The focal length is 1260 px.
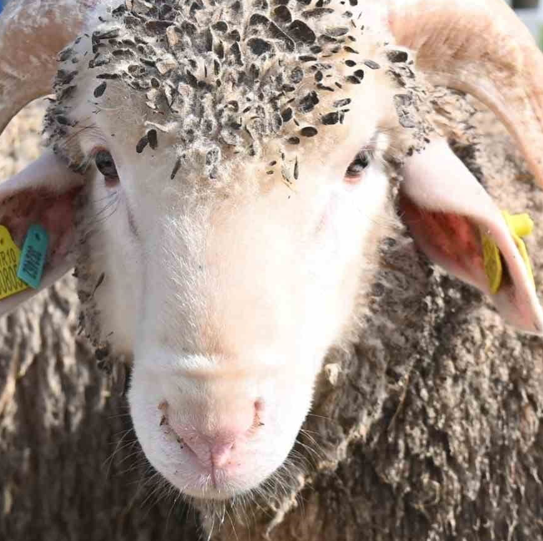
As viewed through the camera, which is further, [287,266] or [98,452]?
[98,452]

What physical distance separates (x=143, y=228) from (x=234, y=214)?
0.19 metres

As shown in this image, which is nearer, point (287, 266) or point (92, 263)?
point (287, 266)

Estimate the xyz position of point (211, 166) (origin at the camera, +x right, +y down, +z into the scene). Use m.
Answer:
(-0.09, -0.16, 1.87)

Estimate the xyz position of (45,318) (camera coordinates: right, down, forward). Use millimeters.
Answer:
(-515, 109, 2867)

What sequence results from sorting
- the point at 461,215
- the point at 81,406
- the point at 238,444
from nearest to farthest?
the point at 238,444 → the point at 461,215 → the point at 81,406

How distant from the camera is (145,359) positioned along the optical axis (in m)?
1.89

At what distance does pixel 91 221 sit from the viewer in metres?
2.22

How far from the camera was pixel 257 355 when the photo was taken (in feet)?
5.94

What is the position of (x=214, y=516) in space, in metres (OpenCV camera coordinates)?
(-0.10, 0.44, 2.25)

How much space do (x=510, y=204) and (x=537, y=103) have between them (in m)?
0.26

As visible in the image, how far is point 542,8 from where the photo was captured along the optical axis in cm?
1559

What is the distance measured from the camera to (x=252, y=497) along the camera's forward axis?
7.15 ft

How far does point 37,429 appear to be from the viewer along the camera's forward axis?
113 inches

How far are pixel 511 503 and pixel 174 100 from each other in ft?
3.21

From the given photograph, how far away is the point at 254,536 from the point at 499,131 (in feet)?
3.15

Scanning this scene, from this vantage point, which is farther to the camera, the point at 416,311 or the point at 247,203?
the point at 416,311

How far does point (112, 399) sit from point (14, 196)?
64 cm

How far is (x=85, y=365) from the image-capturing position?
112 inches

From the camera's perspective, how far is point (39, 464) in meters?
2.90

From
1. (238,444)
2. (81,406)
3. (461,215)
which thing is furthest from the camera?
(81,406)

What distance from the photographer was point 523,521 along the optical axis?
230 cm

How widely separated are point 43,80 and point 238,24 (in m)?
0.54
